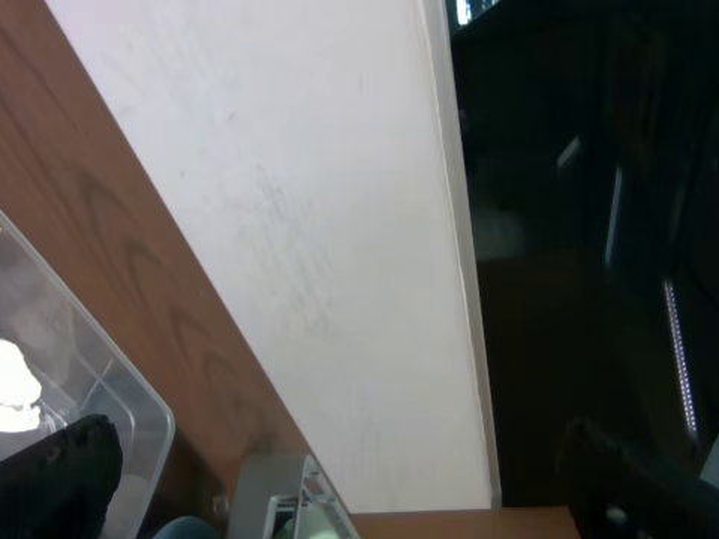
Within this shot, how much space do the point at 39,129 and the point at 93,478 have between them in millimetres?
471

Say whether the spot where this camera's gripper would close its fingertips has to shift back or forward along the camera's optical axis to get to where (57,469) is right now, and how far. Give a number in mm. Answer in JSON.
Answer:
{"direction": "back", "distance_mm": 20}

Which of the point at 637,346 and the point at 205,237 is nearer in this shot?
the point at 205,237

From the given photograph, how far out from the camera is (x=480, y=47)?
0.510m

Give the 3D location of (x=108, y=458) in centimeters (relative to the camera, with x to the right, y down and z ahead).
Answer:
(-4.9, 3.7, 9.2)

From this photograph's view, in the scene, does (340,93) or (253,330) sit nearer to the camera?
(340,93)

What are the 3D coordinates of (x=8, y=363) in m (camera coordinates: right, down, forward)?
(-0.248, 0.066, 0.329)

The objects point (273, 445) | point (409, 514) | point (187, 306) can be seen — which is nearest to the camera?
point (187, 306)

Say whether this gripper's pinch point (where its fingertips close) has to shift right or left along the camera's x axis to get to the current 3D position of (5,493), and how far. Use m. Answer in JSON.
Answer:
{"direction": "left", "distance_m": 0.043}

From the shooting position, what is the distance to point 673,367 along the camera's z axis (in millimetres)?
849

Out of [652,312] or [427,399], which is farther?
[427,399]

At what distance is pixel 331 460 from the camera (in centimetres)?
106.8

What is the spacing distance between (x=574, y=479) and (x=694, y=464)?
4.069 feet

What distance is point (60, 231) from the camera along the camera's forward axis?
450 millimetres

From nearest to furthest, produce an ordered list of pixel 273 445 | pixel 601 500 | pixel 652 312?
pixel 601 500
pixel 652 312
pixel 273 445

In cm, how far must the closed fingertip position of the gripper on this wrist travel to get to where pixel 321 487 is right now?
75.0

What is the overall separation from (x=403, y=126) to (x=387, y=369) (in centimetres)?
44.4

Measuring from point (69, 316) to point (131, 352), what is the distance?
214 millimetres

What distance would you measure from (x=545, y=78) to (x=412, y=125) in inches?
5.87

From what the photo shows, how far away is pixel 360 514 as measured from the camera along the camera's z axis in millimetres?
1248

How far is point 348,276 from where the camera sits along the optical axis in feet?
2.322

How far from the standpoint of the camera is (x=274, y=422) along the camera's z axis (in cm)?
87.6

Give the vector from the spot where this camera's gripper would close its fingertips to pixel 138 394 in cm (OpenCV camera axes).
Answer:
(-16.9, 6.5, 28.0)

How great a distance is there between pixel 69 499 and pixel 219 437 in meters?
0.648

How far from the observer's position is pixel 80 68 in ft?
1.669

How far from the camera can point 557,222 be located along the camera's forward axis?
0.656 meters

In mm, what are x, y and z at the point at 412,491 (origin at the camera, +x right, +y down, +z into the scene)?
(126, 529, 1157)
